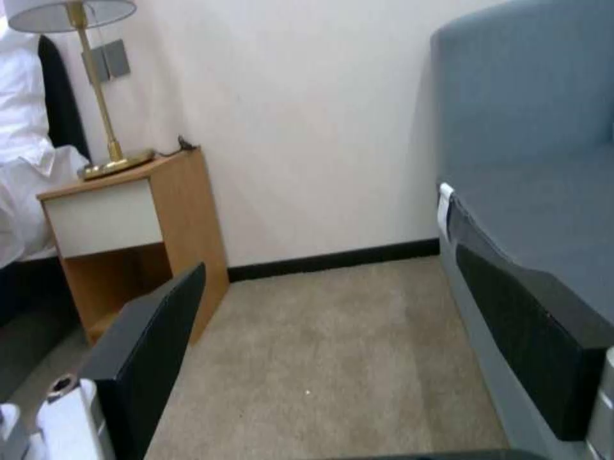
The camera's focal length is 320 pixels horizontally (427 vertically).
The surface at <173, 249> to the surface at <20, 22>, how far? They're about 605 millimetres apart.
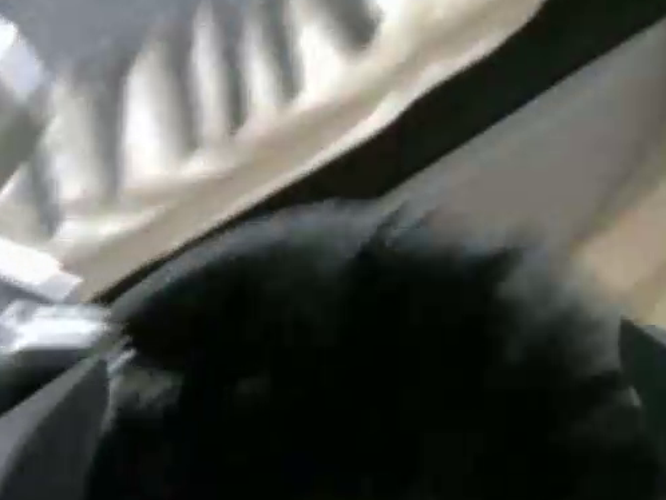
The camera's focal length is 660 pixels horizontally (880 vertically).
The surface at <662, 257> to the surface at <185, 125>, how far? They're about 707 millimetres apart.
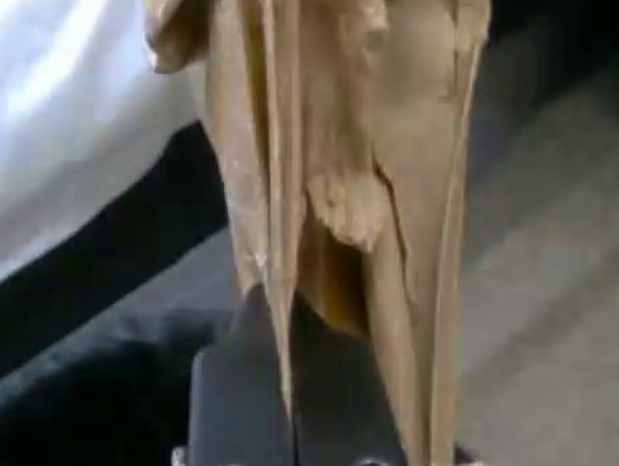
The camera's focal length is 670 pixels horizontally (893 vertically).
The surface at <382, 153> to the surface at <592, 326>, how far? They're about 739 millimetres apart.
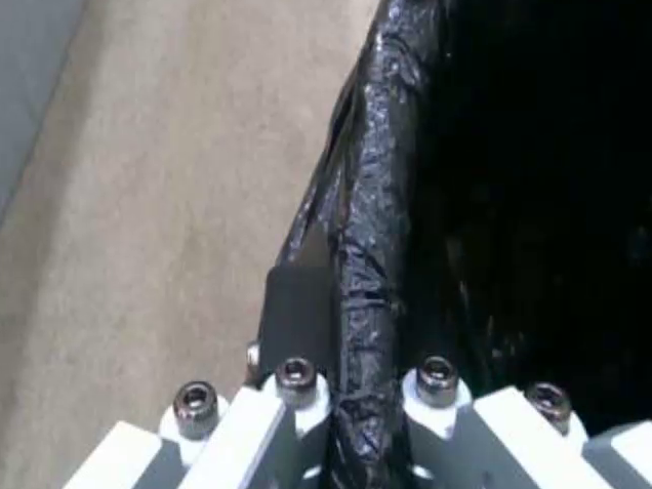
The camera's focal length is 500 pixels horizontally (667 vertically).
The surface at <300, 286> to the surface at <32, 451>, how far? They're about 454 millimetres apart.
